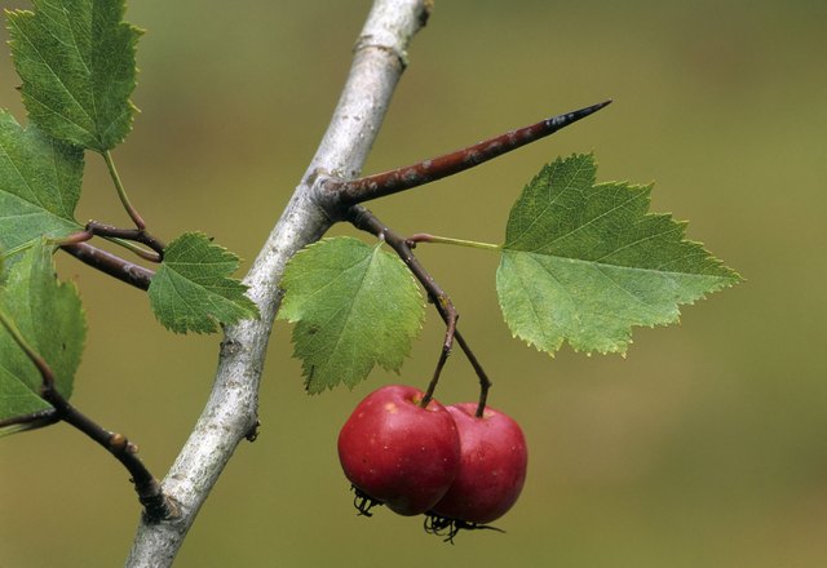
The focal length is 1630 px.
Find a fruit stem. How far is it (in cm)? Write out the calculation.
Location: (434, 298)
Edge pixels: (359, 205), (483, 409)
Size in the image = √((483 - 359)² + (409 - 205)²) = 239 px
True size ≈ 2.9 cm
Depth = focal length × true size / size in the image = 1630 × 2.9 / 239 = 19.8 cm
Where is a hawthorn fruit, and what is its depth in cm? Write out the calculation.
Location: (399, 449)
Edge pixels: (372, 393), (428, 509)
Size in the image = √((428 - 372)² + (509 - 393)²) = 129 px
True size ≈ 1.7 cm
Depth = focal length × true size / size in the image = 1630 × 1.7 / 129 = 21.5 cm
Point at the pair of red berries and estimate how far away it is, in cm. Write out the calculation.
Location: (433, 457)
Edge pixels: (340, 433), (523, 480)
Size in the image = √((523 - 340)² + (480 - 433)²) = 189 px
True size ≈ 2.5 cm
Depth = focal length × true size / size in the image = 1630 × 2.5 / 189 = 21.6 cm
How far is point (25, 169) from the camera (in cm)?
19.6
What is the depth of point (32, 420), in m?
0.164
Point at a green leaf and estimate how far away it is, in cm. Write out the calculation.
Location: (595, 261)
Edge pixels: (504, 248), (737, 282)
Size in the image = √((737 - 504)² + (282 - 248)²) = 235 px
True size ≈ 2.9 cm
Depth = focal length × true size / size in the image = 1630 × 2.9 / 235 = 20.1 cm
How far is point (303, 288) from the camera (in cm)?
20.0
